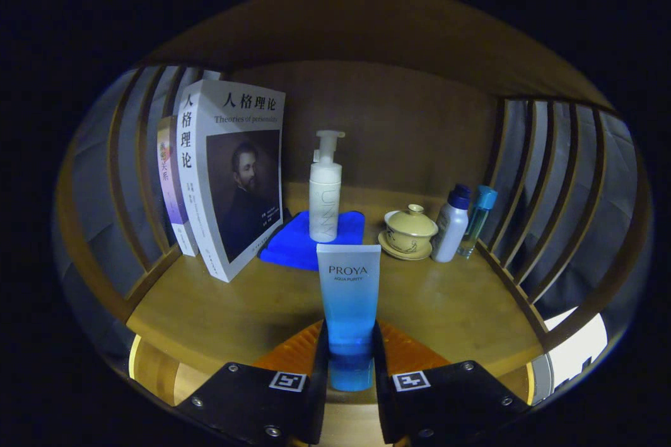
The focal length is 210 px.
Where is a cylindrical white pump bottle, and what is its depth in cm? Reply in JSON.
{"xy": [325, 188], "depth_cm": 25.7}
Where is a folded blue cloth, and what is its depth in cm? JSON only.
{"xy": [294, 243], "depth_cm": 27.8}
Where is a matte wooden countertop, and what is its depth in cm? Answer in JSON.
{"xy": [205, 314], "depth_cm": 17.3}
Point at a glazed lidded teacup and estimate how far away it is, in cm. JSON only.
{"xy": [408, 231], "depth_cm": 26.8}
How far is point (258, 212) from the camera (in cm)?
26.5
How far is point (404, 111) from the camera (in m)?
0.279
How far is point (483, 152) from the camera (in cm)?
30.8
